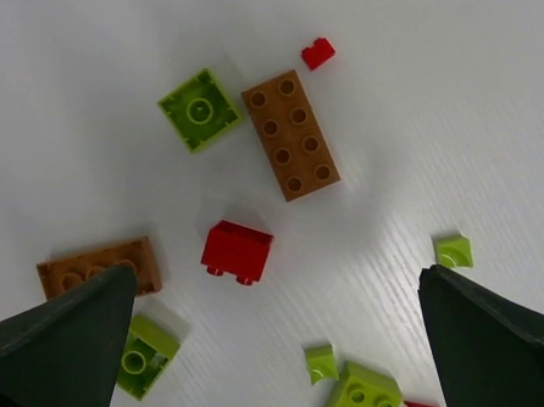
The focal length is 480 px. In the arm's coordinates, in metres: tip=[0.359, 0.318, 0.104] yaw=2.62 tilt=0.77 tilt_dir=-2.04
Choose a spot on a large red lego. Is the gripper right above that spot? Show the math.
Large red lego: at (236, 247)
Going straight down, the gripper lands at: (290, 225)
Error right in the picture ≈ -0.026 m
Error up in the picture ≈ -0.007 m
Picture right, in the arm's axes = (cos(yaw), sin(yaw)) = (cos(2.62), sin(2.62)) = (-0.867, 0.498)
Picture up, in the arm's axes = (-sin(yaw), cos(yaw)) = (-0.498, -0.867)
Move = error right * picture right + error up * picture up = -0.026 * (-0.867, 0.498) + (-0.007) * (-0.498, -0.867) = (0.026, -0.007) m
Goal = tip + move = (0.359, 0.318) + (0.026, -0.007) = (0.385, 0.311) m
Length of the move = sqrt(0.026^2 + (-0.007)^2) = 0.027 m
Lined up (within 0.02 m)? 0.027 >= 0.02, so no
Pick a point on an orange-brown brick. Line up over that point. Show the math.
Orange-brown brick: at (277, 104)
Going straight down, the gripper lands at: (290, 225)
Error right in the picture ≈ -0.006 m
Error up in the picture ≈ 0.066 m
Picture right, in the arm's axes = (cos(yaw), sin(yaw)) = (cos(2.62), sin(2.62)) = (-0.867, 0.498)
Picture up, in the arm's axes = (-sin(yaw), cos(yaw)) = (-0.498, -0.867)
Move = error right * picture right + error up * picture up = -0.006 * (-0.867, 0.498) + 0.066 * (-0.498, -0.867) = (-0.028, -0.060) m
Goal = tip + move = (0.359, 0.318) + (-0.028, -0.060) = (0.331, 0.258) m
Length of the move = sqrt((-0.028)^2 + (-0.060)^2) = 0.066 m
Lined up already (within 0.02 m)? 0.066 >= 0.02, so no
